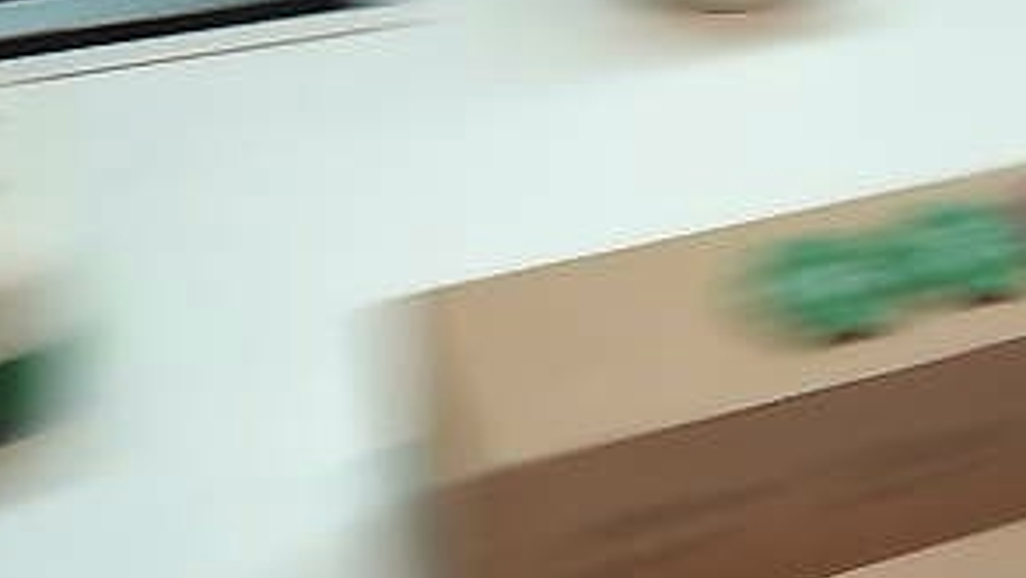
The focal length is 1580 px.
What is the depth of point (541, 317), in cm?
37.0
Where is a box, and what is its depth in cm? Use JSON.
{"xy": [653, 460], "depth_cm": 35.0}
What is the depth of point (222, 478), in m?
0.42
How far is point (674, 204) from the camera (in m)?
0.52
